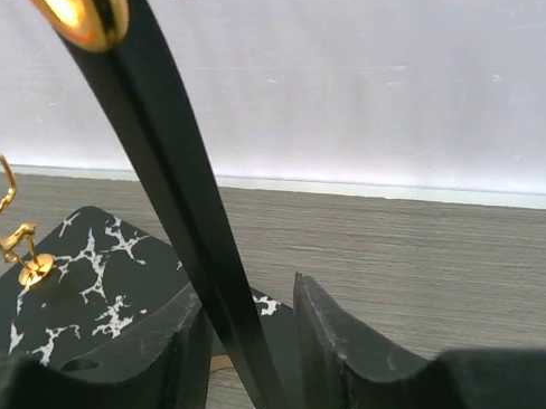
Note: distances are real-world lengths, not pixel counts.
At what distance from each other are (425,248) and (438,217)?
0.032 m

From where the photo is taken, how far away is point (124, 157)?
0.427 meters

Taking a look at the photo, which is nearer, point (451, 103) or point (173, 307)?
point (173, 307)

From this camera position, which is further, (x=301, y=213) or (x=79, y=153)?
(x=79, y=153)

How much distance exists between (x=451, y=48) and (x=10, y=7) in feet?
1.055

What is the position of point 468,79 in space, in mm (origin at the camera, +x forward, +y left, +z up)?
(303, -131, 83)

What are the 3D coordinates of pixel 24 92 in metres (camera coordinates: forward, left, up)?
(0.396, 0.226, 0.102)

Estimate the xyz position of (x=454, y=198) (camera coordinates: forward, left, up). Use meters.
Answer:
(0.353, -0.144, 0.004)

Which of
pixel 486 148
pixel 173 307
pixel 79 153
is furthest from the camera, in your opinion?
pixel 79 153

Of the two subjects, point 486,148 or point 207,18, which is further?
point 486,148

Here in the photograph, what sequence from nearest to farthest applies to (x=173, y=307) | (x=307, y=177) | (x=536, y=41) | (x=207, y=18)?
(x=173, y=307), (x=536, y=41), (x=207, y=18), (x=307, y=177)

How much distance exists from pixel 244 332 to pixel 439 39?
0.250 m

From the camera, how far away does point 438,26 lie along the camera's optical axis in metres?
0.283

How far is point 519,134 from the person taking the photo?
32.4 cm

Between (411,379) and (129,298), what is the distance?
28.2cm

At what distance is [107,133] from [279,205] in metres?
0.179

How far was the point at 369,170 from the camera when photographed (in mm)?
377

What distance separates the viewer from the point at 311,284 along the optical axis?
0.131 m

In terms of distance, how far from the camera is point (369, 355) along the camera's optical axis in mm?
78

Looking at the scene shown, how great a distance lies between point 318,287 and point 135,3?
0.307 feet

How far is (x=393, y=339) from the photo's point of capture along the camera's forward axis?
0.274 m

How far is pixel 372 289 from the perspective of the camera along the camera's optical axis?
30.0 centimetres

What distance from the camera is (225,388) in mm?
265
